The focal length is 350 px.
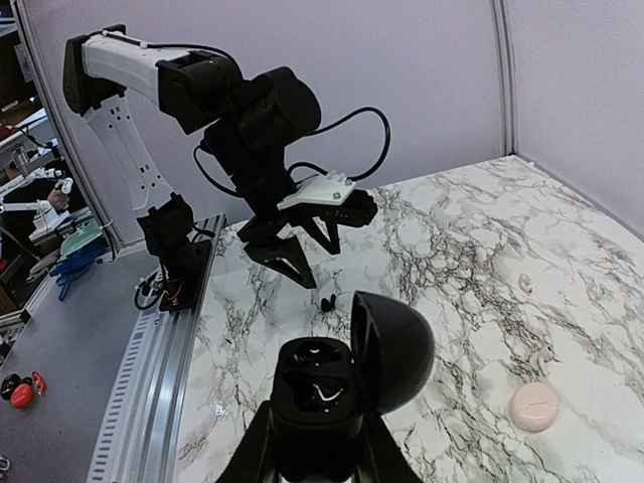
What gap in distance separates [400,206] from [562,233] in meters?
0.30

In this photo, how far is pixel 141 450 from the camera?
1.036ft

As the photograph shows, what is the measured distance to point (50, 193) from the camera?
1.13 m

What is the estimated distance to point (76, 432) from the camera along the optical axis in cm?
34.5

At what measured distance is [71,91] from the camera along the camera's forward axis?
1.290ft

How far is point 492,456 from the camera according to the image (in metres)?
0.24

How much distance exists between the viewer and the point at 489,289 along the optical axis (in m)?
0.41

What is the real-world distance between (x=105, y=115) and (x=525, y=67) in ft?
2.71

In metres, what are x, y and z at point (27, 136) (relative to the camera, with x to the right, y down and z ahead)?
(-0.761, -0.274, 0.678)

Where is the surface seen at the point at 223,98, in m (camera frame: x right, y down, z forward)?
(-0.090, -0.143, 0.324)

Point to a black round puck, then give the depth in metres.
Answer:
(398, 352), 0.064 metres

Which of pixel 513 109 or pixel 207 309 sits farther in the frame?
pixel 513 109

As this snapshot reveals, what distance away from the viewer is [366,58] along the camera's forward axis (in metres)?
0.65

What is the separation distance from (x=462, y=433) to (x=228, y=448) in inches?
9.10

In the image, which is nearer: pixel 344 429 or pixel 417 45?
pixel 344 429

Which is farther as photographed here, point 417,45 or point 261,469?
point 417,45

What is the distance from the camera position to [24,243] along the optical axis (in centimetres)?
120.5

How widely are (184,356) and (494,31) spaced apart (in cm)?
89.6
